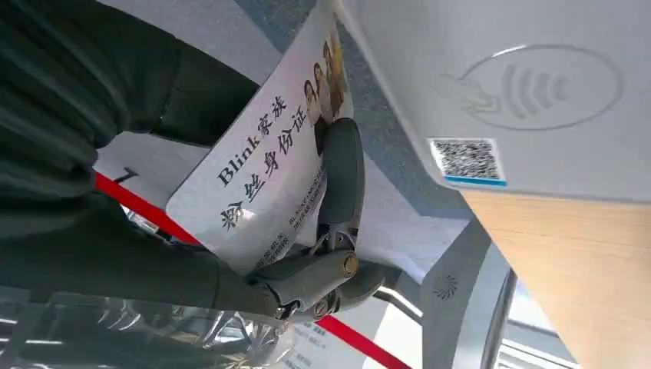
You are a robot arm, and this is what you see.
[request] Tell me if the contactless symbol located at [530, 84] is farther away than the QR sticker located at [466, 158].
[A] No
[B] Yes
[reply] A
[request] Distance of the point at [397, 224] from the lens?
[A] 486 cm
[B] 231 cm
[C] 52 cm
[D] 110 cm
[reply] B
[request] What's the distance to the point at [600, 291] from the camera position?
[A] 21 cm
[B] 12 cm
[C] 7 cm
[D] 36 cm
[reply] A
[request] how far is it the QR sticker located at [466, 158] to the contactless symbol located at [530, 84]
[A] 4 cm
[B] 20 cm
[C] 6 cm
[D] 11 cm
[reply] A
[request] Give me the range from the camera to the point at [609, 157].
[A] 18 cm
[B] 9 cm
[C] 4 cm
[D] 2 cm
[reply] B
